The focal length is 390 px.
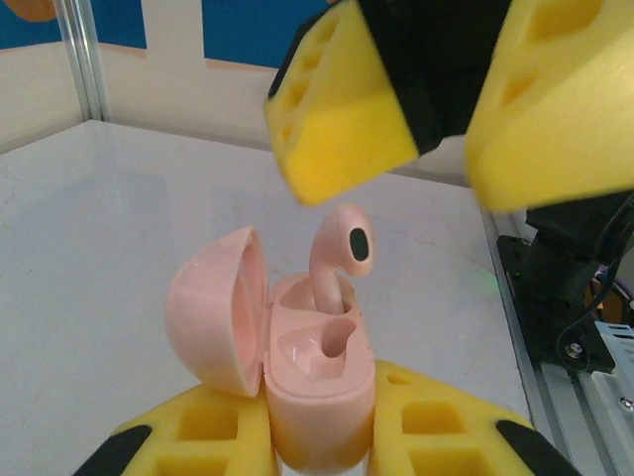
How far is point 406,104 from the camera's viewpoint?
13.3 cm

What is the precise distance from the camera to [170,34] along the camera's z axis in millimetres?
673

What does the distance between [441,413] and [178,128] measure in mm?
786

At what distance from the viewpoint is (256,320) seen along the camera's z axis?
7.9 cm

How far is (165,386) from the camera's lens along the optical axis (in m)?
0.285

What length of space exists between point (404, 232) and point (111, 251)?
0.341 meters

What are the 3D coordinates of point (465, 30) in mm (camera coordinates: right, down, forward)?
(48, -67, 125)

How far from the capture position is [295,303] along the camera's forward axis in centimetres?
9.0

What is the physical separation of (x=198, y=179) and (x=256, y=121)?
20.9cm

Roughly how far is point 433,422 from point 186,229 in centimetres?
42.5

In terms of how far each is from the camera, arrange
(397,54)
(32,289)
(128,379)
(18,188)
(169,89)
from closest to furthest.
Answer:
1. (397,54)
2. (128,379)
3. (32,289)
4. (18,188)
5. (169,89)

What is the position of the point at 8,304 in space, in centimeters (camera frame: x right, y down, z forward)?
(-26.8, 5.8, 33.4)

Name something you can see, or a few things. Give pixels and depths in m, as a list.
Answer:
- open pink charging case (317, 382): 0.066 m

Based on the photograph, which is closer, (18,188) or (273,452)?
(273,452)

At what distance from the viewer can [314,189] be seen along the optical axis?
107 mm

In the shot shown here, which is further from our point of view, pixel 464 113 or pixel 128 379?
pixel 128 379

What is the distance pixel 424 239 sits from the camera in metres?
0.488

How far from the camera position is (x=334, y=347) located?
0.080 metres
